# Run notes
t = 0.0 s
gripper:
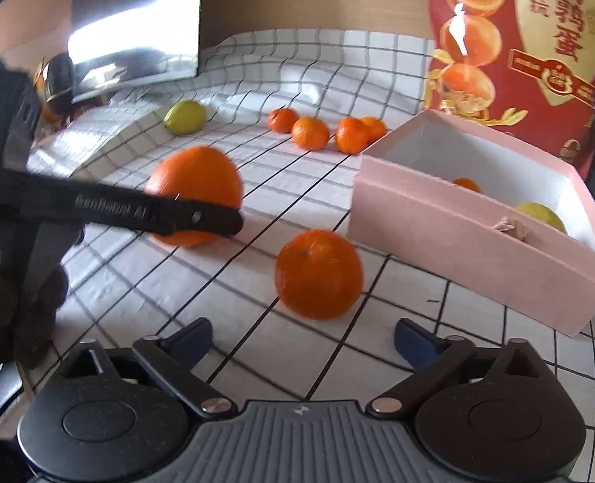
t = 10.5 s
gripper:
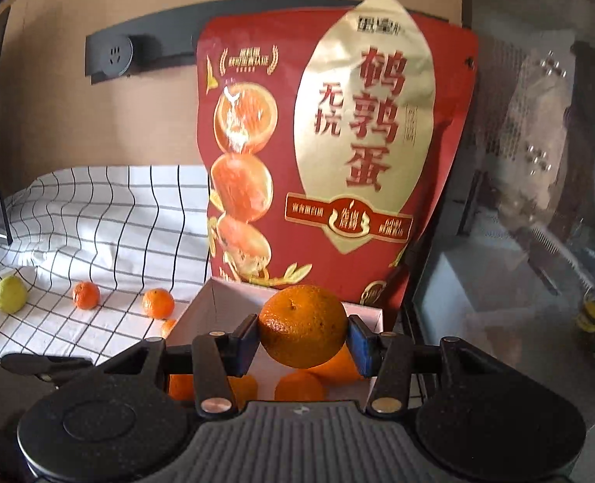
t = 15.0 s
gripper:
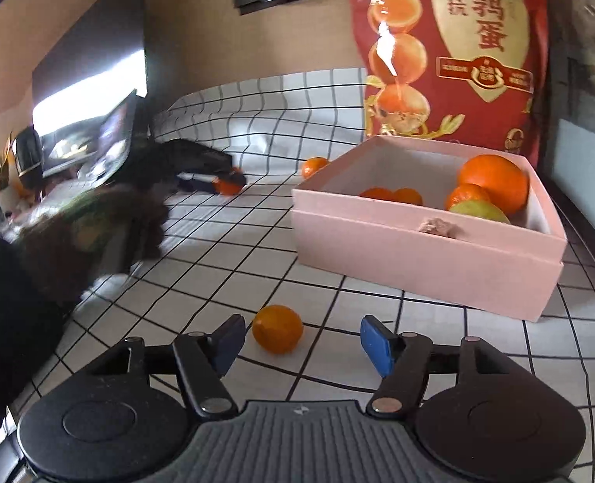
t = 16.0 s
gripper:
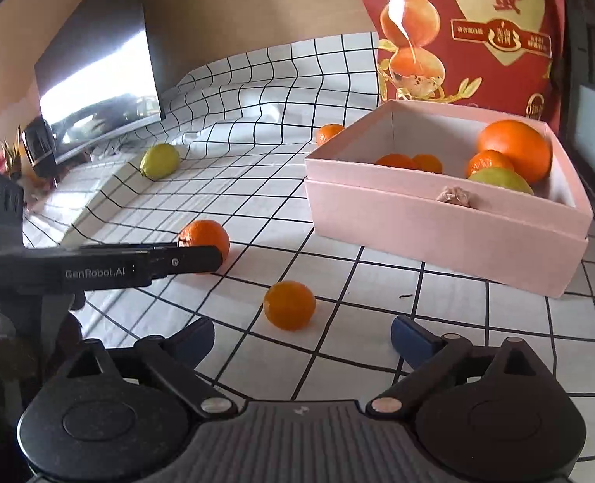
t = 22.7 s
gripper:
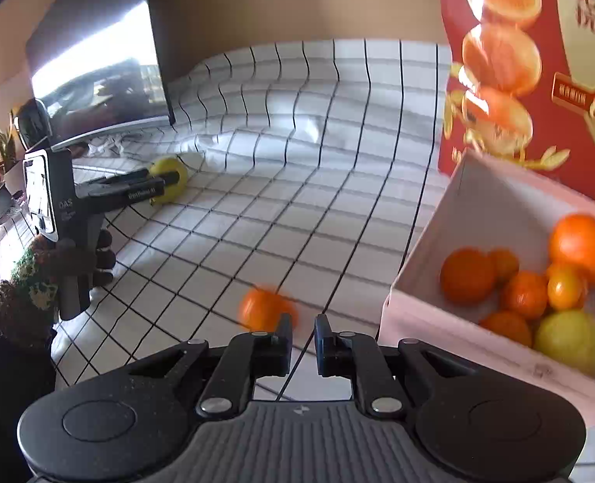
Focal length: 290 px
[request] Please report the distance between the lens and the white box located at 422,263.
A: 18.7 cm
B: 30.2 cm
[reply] A: 18.7 cm
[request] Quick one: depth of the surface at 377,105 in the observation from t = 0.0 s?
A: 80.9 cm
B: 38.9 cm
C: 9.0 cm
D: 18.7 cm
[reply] B: 38.9 cm
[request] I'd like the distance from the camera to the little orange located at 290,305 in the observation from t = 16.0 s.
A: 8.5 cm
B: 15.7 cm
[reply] B: 15.7 cm
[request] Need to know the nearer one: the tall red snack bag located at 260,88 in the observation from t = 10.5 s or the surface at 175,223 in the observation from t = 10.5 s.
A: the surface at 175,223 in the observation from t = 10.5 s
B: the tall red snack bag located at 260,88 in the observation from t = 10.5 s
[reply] B: the tall red snack bag located at 260,88 in the observation from t = 10.5 s
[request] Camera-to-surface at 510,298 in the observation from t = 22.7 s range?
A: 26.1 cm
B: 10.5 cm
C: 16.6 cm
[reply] C: 16.6 cm
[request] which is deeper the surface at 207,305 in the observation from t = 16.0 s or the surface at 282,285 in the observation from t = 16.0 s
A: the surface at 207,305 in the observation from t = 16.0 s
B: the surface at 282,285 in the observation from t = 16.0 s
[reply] A: the surface at 207,305 in the observation from t = 16.0 s
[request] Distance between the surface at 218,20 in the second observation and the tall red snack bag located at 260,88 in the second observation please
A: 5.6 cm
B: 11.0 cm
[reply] B: 11.0 cm
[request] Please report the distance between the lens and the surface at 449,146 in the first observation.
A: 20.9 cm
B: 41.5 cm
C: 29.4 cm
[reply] C: 29.4 cm
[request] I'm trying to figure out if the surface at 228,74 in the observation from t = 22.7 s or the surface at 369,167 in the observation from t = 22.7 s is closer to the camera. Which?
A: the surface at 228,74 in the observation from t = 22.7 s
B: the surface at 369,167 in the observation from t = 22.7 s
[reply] B: the surface at 369,167 in the observation from t = 22.7 s
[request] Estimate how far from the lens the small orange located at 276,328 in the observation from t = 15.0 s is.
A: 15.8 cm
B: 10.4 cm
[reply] A: 15.8 cm
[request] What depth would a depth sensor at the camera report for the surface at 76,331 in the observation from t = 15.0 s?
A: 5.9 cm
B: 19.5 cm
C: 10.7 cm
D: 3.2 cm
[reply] B: 19.5 cm
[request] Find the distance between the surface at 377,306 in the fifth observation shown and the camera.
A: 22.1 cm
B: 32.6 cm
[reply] A: 22.1 cm
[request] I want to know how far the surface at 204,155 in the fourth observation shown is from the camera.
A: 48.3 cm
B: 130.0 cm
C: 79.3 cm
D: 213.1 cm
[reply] A: 48.3 cm
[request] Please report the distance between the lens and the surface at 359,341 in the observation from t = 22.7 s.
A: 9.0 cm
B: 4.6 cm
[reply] A: 9.0 cm
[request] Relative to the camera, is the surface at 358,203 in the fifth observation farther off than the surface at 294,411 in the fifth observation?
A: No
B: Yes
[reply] B: Yes
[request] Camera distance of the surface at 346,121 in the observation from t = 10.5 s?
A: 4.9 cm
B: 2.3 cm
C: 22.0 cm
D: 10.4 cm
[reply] C: 22.0 cm
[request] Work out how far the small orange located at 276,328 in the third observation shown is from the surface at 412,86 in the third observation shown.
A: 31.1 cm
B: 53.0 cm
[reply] A: 31.1 cm
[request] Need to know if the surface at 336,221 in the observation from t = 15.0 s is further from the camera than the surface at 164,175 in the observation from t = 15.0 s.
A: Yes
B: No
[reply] B: No
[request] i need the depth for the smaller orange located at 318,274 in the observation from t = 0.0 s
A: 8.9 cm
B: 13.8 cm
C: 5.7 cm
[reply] B: 13.8 cm
